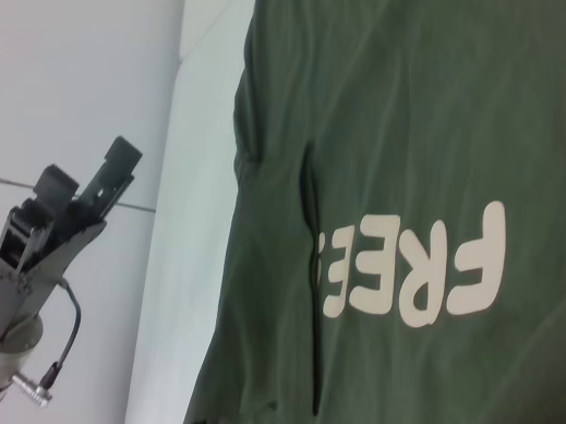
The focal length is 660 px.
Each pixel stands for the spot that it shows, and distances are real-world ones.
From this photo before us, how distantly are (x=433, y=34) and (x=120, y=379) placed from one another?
0.689 meters

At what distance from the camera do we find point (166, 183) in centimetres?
86.3

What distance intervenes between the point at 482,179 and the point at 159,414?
530 millimetres

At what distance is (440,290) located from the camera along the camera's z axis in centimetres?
30.3

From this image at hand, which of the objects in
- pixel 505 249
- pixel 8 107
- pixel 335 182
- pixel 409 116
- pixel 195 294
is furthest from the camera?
pixel 8 107

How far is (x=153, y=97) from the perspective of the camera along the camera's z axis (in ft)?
3.038

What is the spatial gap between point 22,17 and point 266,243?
558 mm

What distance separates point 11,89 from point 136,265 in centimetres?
27.5

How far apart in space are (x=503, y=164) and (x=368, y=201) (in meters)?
0.105

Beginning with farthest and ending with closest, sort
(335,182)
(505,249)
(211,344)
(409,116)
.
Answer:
(211,344), (335,182), (409,116), (505,249)

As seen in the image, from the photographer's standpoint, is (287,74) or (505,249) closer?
(505,249)

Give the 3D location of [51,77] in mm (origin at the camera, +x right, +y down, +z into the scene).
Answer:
(-300, -174, 865)

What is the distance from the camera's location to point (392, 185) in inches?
13.98

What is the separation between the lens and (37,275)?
1.467 ft

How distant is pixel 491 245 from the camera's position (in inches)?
10.95

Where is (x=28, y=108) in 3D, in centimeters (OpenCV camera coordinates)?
(-32.4, -13.2, 85.0)

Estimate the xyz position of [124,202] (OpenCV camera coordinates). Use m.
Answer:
(-0.215, -0.013, 0.899)

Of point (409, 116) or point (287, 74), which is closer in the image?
point (409, 116)

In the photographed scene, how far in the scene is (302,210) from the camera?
17.38 inches

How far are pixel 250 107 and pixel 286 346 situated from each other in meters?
0.219

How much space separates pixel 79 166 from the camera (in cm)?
87.4

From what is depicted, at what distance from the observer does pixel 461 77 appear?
1.038ft
